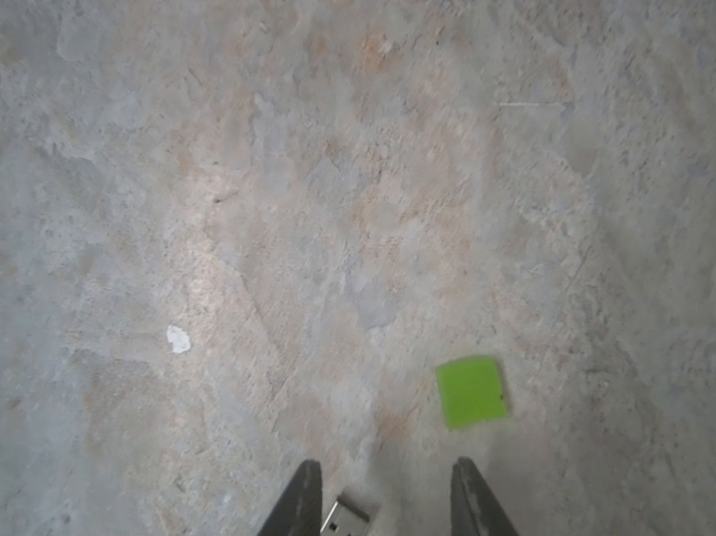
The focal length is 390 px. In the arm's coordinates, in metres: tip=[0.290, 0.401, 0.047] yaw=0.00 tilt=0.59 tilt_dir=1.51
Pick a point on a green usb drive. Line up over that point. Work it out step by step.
Green usb drive: pixel (345, 525)
Where the gripper would land: (383, 437)
Error right in the image ≈ -0.012 m
Error up in the image ≈ -0.025 m
Image right, in the arm's axes = (cos(yaw), sin(yaw)) = (cos(0.00), sin(0.00)) = (1.000, 0.000)
Image up, in the arm's axes = (-sin(yaw), cos(yaw)) = (0.000, 1.000)
Move = error right × image right + error up × image up = -0.012 × (1.000, 0.000) + (-0.025) × (0.000, 1.000) = (-0.012, -0.025) m
New position = tip + move = (0.290, 0.401) + (-0.012, -0.025) = (0.278, 0.376) m
Length of the move = √((-0.012)² + (-0.025)²) = 0.028 m
Lined up to begin with (within 0.02 m)? 0.028 ≥ 0.02, so no
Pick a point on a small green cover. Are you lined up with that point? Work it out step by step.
Small green cover: pixel (471, 391)
Where the gripper would land: (383, 437)
Error right in the image ≈ 0.028 m
Error up in the image ≈ 0.014 m
Image right, in the arm's axes = (cos(yaw), sin(yaw)) = (cos(0.00), sin(0.00)) = (1.000, 0.000)
Image up, in the arm's axes = (-sin(yaw), cos(yaw)) = (0.000, 1.000)
Move = error right × image right + error up × image up = 0.028 × (1.000, 0.000) + 0.014 × (0.000, 1.000) = (0.028, 0.014) m
New position = tip + move = (0.290, 0.401) + (0.028, 0.014) = (0.318, 0.415) m
Length of the move = √(0.028² + 0.014²) = 0.031 m
Lined up (within 0.02 m)? 0.031 ≥ 0.02, so no
